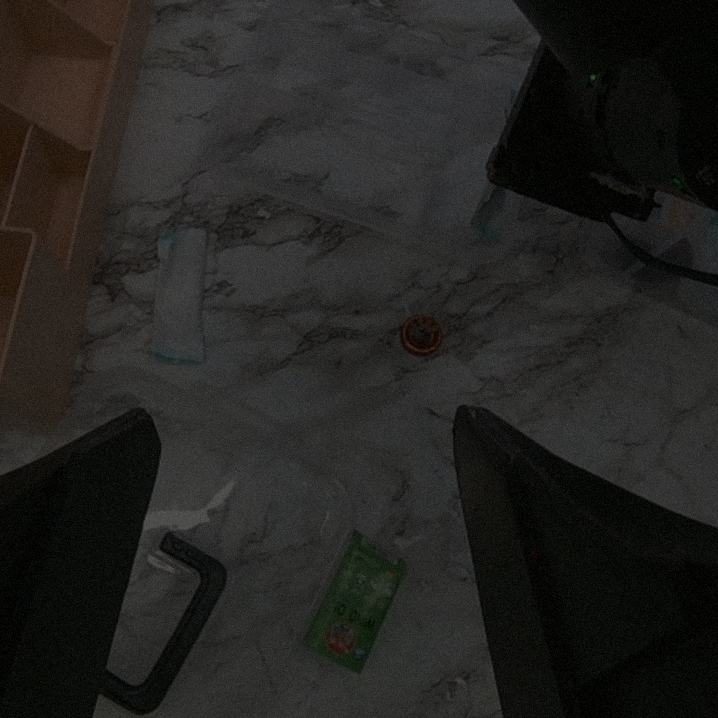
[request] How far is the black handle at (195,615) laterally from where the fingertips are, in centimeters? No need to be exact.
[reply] left 6 cm
